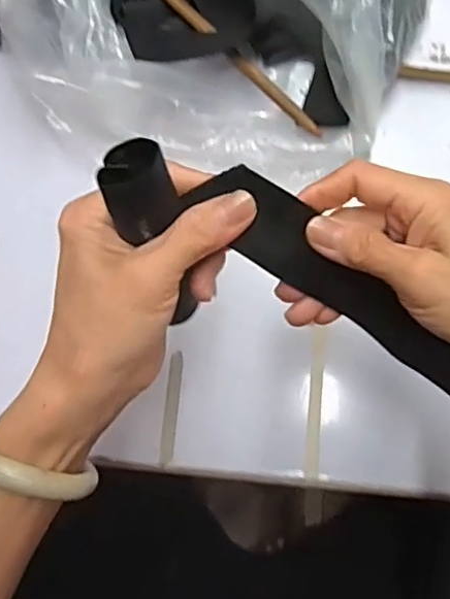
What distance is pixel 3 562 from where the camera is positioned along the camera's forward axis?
0.304m

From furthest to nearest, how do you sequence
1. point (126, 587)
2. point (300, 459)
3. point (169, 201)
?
point (126, 587) → point (300, 459) → point (169, 201)

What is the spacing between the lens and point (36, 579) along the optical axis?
21.64 inches

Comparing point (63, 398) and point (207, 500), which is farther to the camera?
point (207, 500)

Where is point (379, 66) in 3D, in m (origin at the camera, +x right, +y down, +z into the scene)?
(0.118, -0.179, 0.428)

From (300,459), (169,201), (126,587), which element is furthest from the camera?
(126,587)

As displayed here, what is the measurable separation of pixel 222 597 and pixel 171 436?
20.5cm

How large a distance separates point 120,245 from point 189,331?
8.34 inches

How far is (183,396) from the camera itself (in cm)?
46.7

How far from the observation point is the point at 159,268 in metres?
0.260

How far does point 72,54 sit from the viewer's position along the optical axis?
0.440 meters

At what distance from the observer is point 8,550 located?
302 mm

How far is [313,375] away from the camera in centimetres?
45.9

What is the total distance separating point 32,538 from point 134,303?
5.04 inches

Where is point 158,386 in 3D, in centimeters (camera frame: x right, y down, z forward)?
(-4.8, 5.8, 46.6)

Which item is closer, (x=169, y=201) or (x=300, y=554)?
(x=169, y=201)

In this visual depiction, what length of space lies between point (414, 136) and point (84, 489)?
1.218 ft

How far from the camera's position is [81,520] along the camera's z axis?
566 millimetres

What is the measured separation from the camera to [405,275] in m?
0.270

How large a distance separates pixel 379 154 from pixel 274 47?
0.133 metres

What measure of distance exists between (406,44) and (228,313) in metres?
0.256

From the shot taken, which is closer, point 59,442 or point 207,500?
point 59,442

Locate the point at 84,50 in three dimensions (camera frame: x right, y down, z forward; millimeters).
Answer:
(-110, -195, 446)
